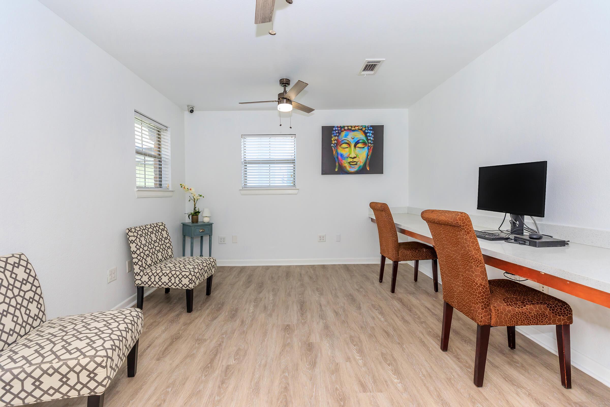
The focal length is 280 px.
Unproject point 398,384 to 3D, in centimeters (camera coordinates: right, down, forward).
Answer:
(55, 105, 163)

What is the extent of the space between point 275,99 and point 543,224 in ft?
10.1

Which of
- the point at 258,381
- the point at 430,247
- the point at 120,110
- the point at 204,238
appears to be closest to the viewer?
the point at 258,381

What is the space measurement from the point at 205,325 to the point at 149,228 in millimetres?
1197

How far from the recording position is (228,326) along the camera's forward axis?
235cm

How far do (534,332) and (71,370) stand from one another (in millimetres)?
2864

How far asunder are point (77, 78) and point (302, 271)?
10.3 ft

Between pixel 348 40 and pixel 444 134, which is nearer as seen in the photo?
pixel 348 40

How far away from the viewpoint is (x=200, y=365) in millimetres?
1812

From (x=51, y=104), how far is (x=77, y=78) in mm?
359

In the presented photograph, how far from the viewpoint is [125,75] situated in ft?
8.87

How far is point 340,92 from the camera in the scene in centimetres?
346

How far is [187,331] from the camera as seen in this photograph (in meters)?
2.25

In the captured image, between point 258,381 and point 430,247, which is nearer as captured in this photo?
point 258,381

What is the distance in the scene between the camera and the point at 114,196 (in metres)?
2.56

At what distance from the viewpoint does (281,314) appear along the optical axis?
2.58 metres

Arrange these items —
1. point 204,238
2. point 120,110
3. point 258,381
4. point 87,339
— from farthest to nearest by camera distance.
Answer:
1. point 204,238
2. point 120,110
3. point 258,381
4. point 87,339

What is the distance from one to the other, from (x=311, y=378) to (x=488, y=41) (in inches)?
114

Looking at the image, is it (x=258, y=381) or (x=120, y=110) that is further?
(x=120, y=110)

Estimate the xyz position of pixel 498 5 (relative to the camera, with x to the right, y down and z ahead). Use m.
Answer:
(1.30, -1.33, 1.88)

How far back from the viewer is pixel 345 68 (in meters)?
2.77

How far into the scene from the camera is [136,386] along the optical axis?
1608 millimetres

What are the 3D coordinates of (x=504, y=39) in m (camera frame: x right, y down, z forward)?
(1.63, -1.34, 2.29)
